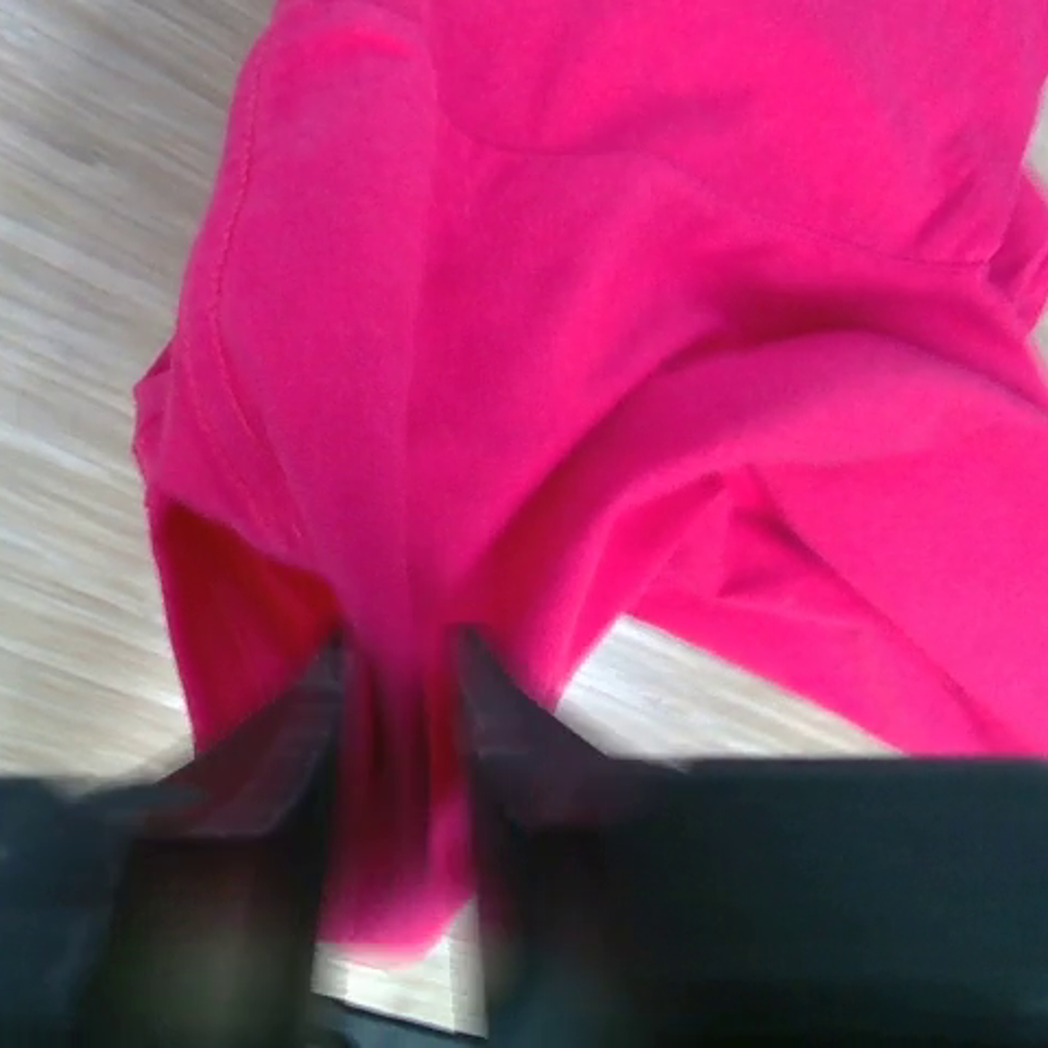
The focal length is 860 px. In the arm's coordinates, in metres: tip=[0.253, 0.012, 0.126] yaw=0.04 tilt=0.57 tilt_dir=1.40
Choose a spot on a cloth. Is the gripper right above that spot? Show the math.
Cloth: at (594, 311)
Spot straight below the gripper: (359, 471)
Offset right in the picture ≈ 0.062 m
Offset up in the picture ≈ 0.048 m
Picture right, in the arm's axes = (cos(yaw), sin(yaw)) = (cos(0.04), sin(0.04)) = (0.999, 0.040)
Picture up, in the arm's axes = (-sin(yaw), cos(yaw)) = (-0.040, 0.999)
Move = offset right × picture right + offset up × picture up = 0.062 × (0.999, 0.040) + 0.048 × (-0.040, 0.999) = (0.060, 0.050) m
New position = tip + move = (0.253, 0.012) + (0.060, 0.050) = (0.313, 0.062) m
Length of the move = √(0.060² + 0.050²) = 0.078 m
Lined up (within 0.02 m)? 0.078 ≥ 0.02, so no
